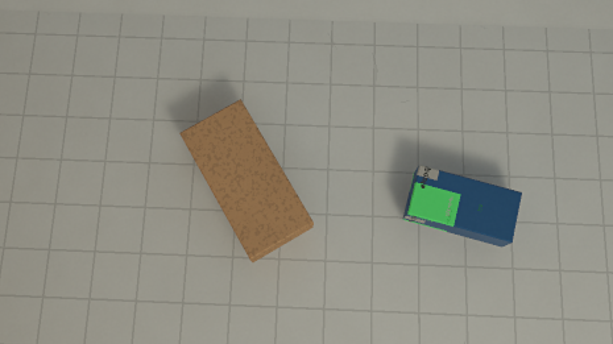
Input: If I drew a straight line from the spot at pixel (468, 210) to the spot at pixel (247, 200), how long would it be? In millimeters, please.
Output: 133 mm
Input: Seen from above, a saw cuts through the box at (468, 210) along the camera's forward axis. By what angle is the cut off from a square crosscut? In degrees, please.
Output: 15 degrees
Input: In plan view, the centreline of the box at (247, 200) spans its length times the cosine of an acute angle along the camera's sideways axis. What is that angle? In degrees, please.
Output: 60 degrees
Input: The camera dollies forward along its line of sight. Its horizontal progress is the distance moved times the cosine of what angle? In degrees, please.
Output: 78 degrees
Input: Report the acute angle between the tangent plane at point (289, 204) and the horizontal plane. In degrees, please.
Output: 0 degrees
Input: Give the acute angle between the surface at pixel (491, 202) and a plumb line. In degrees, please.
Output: 90 degrees
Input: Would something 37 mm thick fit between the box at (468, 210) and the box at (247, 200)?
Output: yep
